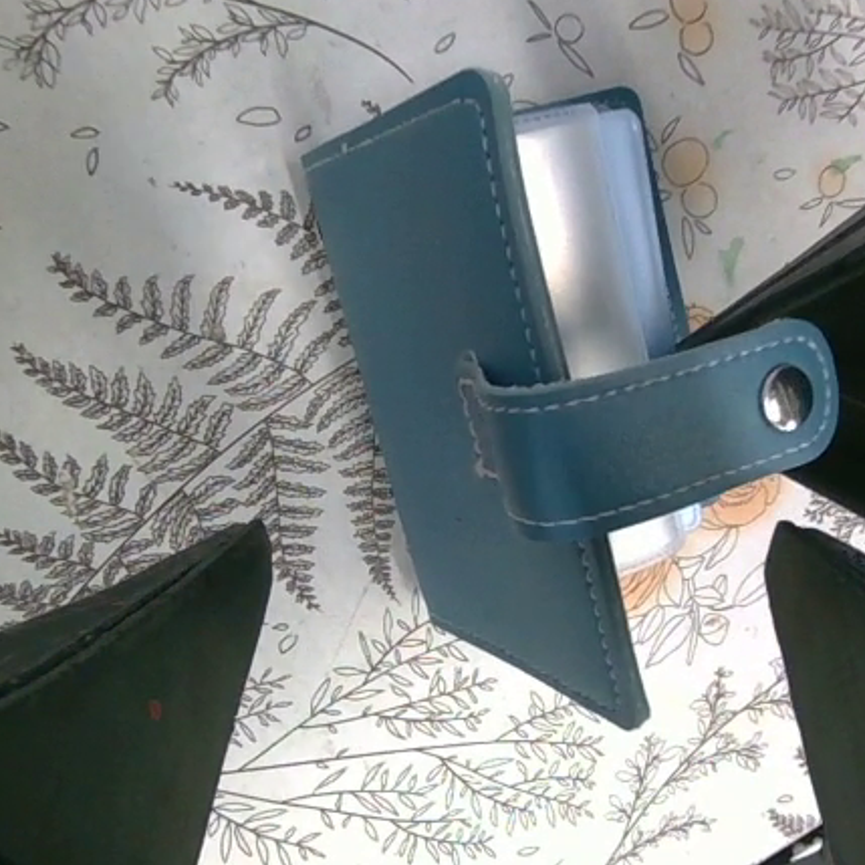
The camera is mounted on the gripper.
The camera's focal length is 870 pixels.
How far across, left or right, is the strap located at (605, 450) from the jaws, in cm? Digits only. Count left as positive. -1.2
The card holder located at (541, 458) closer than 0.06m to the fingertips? Yes
